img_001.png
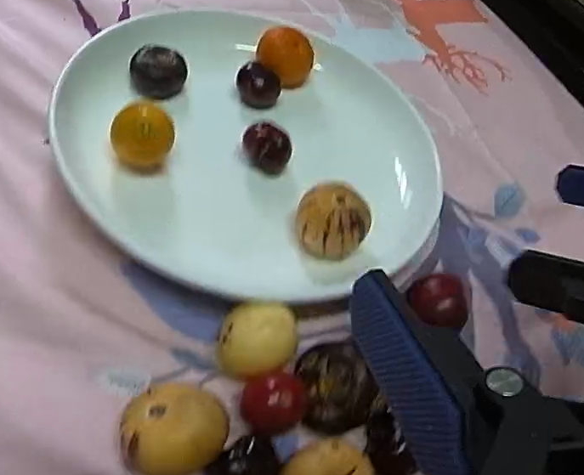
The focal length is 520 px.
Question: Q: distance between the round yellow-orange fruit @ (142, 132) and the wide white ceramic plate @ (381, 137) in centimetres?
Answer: approx 18.0 centimeters

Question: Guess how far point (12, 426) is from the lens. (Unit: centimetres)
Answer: That's 19.9 centimeters.

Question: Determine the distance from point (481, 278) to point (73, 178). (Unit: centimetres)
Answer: Just about 26.4 centimeters.

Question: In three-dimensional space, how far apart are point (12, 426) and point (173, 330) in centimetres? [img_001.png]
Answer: I get 9.3 centimeters.

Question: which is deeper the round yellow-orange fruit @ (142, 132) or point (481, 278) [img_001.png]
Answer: Point (481, 278) lies farther out.

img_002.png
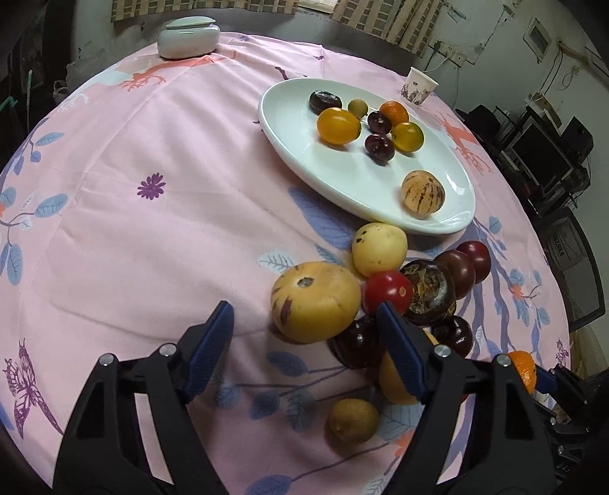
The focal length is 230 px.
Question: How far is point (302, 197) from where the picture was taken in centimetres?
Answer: About 17.8 centimeters from the camera.

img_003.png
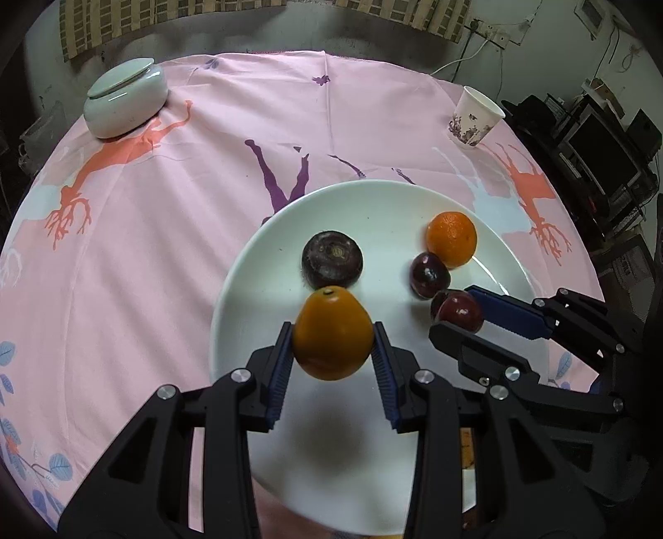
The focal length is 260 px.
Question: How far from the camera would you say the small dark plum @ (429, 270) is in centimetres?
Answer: Roughly 17.0 centimeters from the viewpoint.

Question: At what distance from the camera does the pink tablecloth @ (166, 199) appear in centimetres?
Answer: Roughly 18.8 centimeters from the viewpoint.

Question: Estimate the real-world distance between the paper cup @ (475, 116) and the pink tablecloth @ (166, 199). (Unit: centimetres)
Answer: Somewhere around 38.2 centimeters.

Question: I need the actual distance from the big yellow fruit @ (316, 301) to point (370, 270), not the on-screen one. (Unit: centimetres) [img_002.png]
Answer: Best guess: 5.0 centimeters.

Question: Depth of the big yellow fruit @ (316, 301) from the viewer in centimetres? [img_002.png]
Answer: 10.0 centimeters from the camera.

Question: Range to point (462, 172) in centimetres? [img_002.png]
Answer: Roughly 23.9 centimeters from the viewpoint.

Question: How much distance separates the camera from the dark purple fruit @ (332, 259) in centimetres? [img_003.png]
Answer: It's roughly 16.1 centimeters from the lens.

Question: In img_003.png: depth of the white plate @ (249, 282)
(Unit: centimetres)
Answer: Approximately 14.5 centimeters.

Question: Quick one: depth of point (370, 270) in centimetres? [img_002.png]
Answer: Its depth is about 13.6 centimeters.

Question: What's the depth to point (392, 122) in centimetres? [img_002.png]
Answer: Its depth is about 26.6 centimeters.

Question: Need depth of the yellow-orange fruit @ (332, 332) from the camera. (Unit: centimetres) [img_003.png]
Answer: Roughly 9.8 centimeters from the viewpoint.

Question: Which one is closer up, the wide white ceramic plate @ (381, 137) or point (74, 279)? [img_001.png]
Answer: Going with point (74, 279).

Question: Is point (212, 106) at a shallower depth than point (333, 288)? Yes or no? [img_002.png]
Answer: no

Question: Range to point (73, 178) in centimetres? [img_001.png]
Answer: Looks like 25.2 centimeters.

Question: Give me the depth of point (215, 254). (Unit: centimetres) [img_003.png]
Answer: Estimated at 17.4 centimeters.

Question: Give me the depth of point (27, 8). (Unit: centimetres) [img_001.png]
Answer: Maybe 37.2 centimeters.

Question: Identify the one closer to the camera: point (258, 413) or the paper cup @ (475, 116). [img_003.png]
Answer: Closer: point (258, 413)

